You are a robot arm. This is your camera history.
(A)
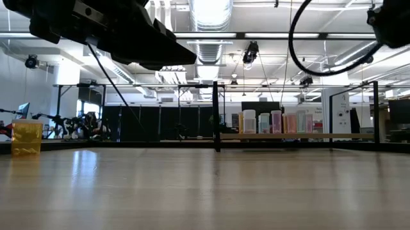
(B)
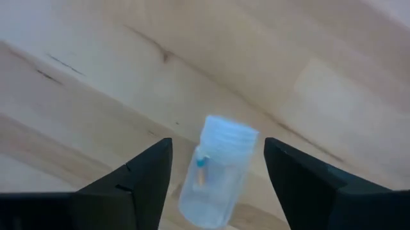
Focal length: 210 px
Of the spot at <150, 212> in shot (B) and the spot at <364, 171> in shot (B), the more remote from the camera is the spot at <364, 171> in shot (B).
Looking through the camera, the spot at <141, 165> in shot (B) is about 2.9 inches away.
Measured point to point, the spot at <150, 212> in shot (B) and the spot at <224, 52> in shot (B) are 4.0 inches apart.
